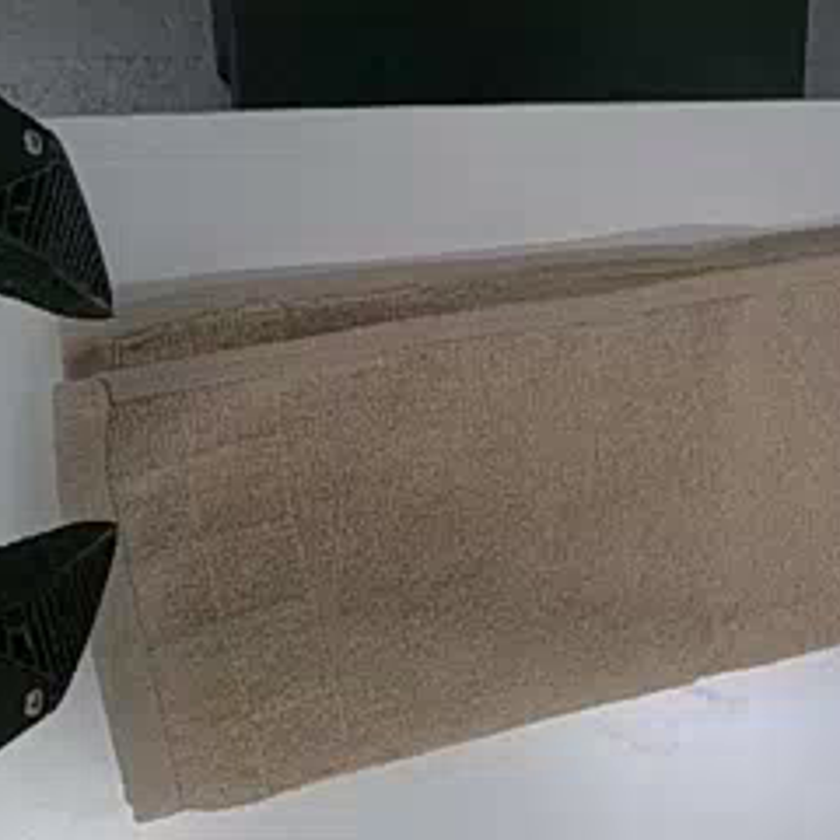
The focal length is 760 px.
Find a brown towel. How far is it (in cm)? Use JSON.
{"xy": [512, 488], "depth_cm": 26.5}
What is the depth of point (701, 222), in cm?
27.5
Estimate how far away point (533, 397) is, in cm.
26.2
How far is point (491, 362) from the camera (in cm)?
25.7
